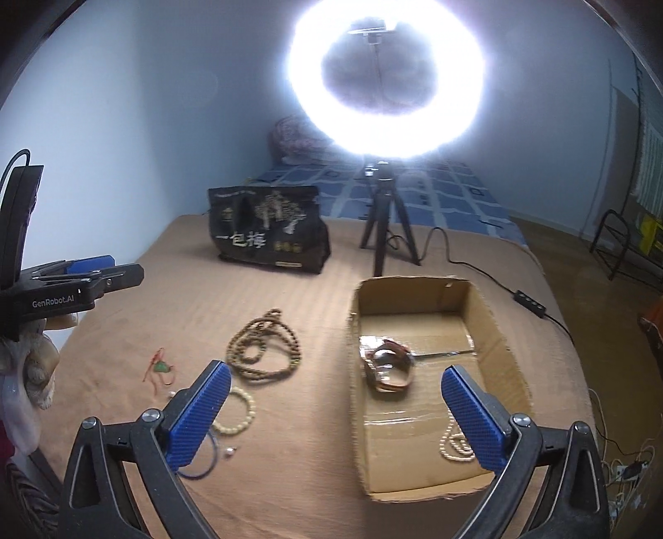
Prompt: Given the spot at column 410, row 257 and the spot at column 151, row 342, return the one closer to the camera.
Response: the spot at column 151, row 342

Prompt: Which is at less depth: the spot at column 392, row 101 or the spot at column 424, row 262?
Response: the spot at column 392, row 101

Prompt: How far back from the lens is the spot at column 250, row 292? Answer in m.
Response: around 0.420 m

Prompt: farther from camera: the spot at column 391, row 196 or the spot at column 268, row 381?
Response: the spot at column 391, row 196

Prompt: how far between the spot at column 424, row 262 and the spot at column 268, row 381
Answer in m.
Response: around 0.351 m

